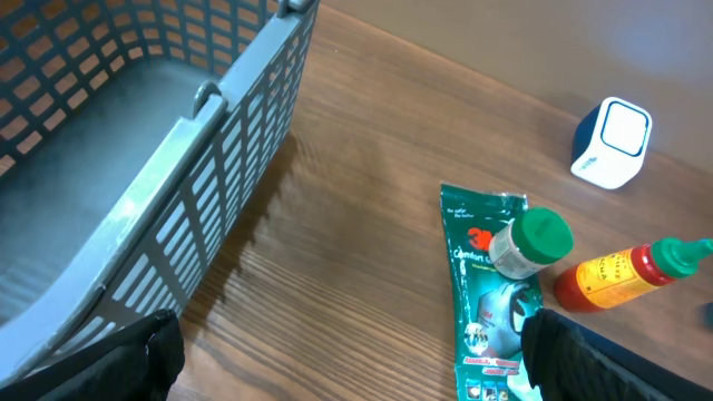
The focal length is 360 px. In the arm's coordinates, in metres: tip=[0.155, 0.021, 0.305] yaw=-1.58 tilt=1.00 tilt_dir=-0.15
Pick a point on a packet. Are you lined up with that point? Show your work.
Packet: at (496, 301)
Where the gripper would land if lowered straight down: (287, 388)
Offset right in the image ≈ 0.244 m
Offset up in the image ≈ 0.101 m
Image right, in the arm's axes = (cos(yaw), sin(yaw)) = (cos(-1.58), sin(-1.58)) = (-0.009, -1.000)
Image up, in the arm's axes = (-sin(yaw), cos(yaw)) = (1.000, -0.009)
Move = offset right · image right + offset up · image up = 0.244 · (-0.009, -1.000) + 0.101 · (1.000, -0.009) = (0.099, -0.245) m
Goal = tip + move = (0.155, 0.021) + (0.099, -0.245) = (0.254, -0.224) m
Length of the move = √(0.099² + (-0.245)²) = 0.264 m
Lined up (within 0.02 m)? 0.264 ≥ 0.02, so no
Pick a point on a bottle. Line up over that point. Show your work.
Bottle: at (607, 280)
Where the gripper would land if lowered straight down: (287, 388)
Offset right in the image ≈ 0.347 m
Offset up in the image ≈ 0.113 m
Image right, in the arm's axes = (cos(yaw), sin(yaw)) = (cos(-1.58), sin(-1.58)) = (-0.009, -1.000)
Image up, in the arm's axes = (-sin(yaw), cos(yaw)) = (1.000, -0.009)
Move = offset right · image right + offset up · image up = 0.347 · (-0.009, -1.000) + 0.113 · (1.000, -0.009) = (0.110, -0.348) m
Goal = tip + move = (0.155, 0.021) + (0.110, -0.348) = (0.265, -0.327) m
Length of the move = √(0.110² + (-0.348)²) = 0.365 m
Already lined up (within 0.02 m)? 0.365 ≥ 0.02, so no
